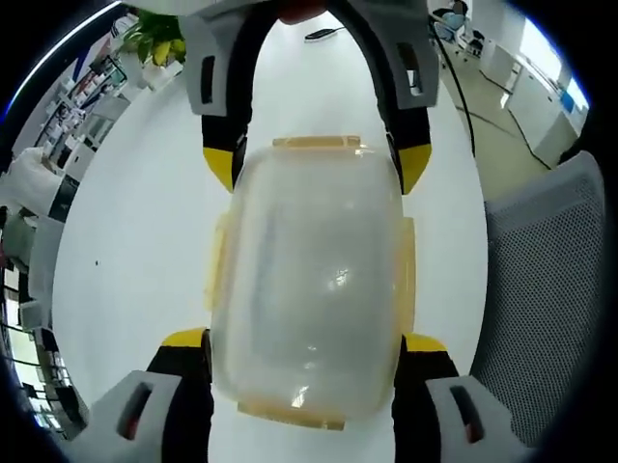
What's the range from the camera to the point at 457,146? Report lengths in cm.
About 19 centimeters.
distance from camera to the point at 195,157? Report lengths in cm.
About 25 centimeters.
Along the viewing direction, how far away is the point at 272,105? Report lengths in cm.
About 26 centimeters.
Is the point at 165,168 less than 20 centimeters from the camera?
Nope.
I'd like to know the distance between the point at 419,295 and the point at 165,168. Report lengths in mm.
About 386 millimeters.
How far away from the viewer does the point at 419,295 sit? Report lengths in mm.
About 156 millimeters.
